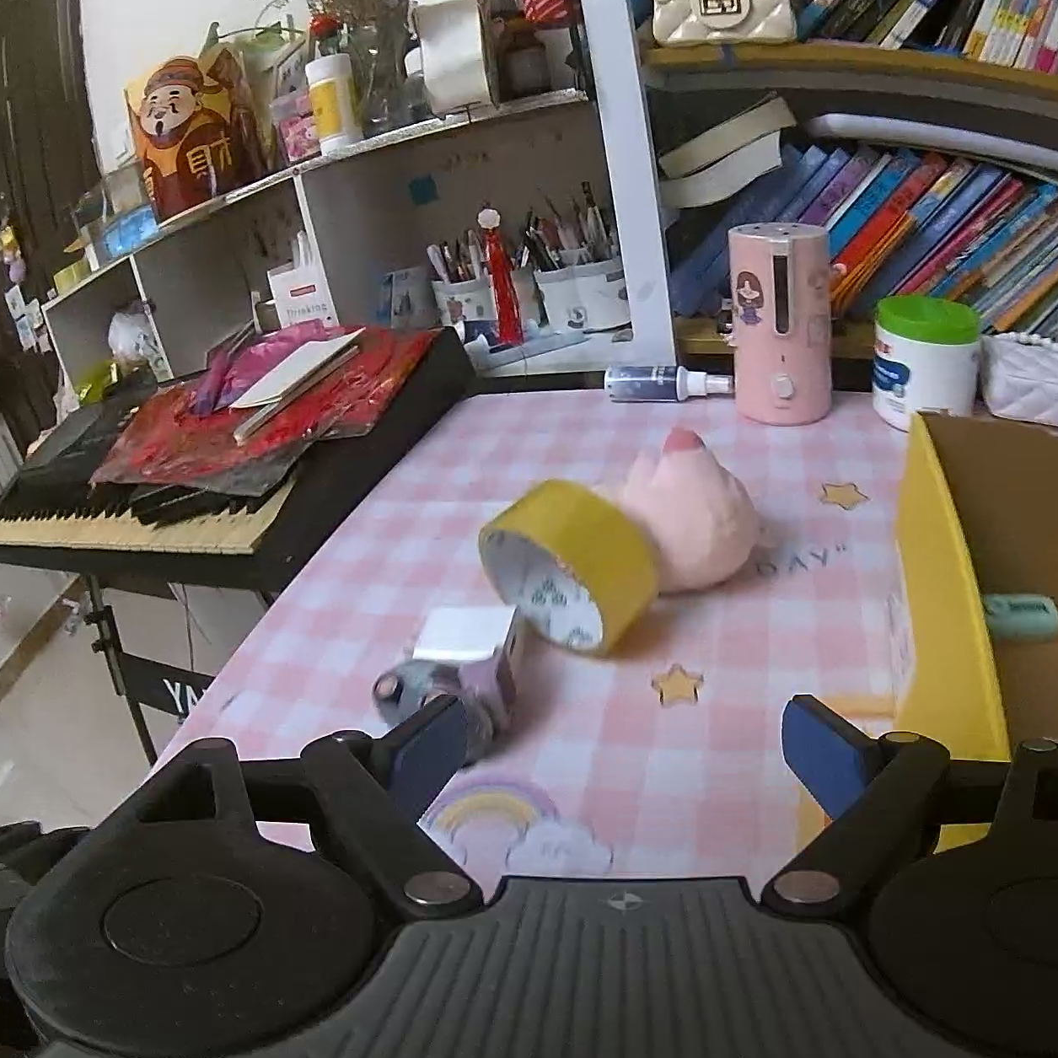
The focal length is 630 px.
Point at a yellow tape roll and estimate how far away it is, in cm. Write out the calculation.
Location: (561, 555)
Opposite edges: (508, 508), (634, 620)
Size in pixels = sqrt((634 - 508)^2 + (620 - 508)^2) = 169 px
Real size ≈ 8.4 cm
Depth = focal length * real size / size in pixels = 630 * 8.4 / 169 = 31.3 cm
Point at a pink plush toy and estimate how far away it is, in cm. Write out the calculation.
Location: (701, 518)
Opposite edges: (661, 455), (724, 580)
Size in pixels = sqrt((724 - 661)^2 + (580 - 455)^2) = 140 px
Real size ≈ 7.3 cm
Depth = focal length * real size / size in pixels = 630 * 7.3 / 140 = 32.9 cm
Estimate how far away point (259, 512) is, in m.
0.489
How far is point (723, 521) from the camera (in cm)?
31.9
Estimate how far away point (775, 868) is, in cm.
22.5
